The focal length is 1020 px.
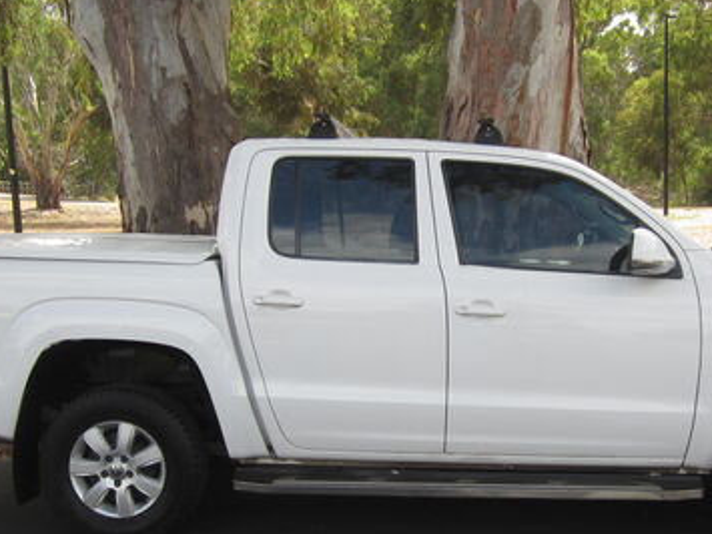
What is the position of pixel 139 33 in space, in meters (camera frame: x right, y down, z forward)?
(-1.89, -2.04, 9.34)

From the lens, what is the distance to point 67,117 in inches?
1762

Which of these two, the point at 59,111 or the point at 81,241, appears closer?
the point at 81,241

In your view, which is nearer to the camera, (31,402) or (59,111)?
(31,402)

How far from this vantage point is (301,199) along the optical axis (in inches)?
199

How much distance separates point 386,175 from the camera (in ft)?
16.6

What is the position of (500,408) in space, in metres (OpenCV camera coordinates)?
(0.68, 0.66, 4.74)

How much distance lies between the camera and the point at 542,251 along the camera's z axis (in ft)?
16.0

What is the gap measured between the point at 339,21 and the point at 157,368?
50.9 feet

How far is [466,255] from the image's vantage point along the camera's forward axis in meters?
4.87

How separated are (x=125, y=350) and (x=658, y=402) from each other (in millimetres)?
2580

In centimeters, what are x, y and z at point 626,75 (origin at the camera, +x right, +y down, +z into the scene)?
(1532, -1080, 5799)

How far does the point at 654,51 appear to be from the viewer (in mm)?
46091

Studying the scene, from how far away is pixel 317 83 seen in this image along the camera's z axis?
29.8 meters

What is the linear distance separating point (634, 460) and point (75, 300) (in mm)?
2769

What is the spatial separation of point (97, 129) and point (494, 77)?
33119 mm

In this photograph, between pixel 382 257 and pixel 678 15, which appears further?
pixel 678 15

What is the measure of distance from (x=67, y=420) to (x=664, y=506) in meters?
3.24

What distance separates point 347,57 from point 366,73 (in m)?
15.2

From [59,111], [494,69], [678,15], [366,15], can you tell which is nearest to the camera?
[494,69]

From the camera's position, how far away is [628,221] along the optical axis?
493cm

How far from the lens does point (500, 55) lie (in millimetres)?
7939

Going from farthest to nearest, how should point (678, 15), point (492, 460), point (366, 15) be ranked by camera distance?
point (678, 15), point (366, 15), point (492, 460)
